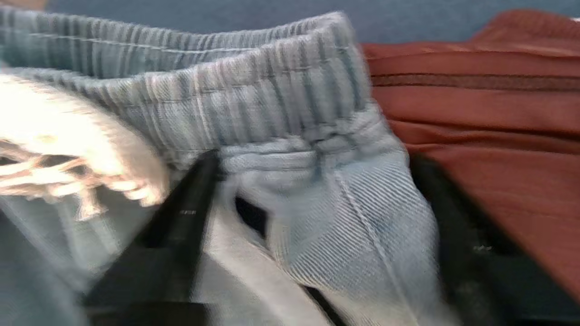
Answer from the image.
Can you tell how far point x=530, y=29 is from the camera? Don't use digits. eleven centimetres
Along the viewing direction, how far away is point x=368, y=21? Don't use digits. thirteen centimetres
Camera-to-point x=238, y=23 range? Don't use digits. sixteen centimetres
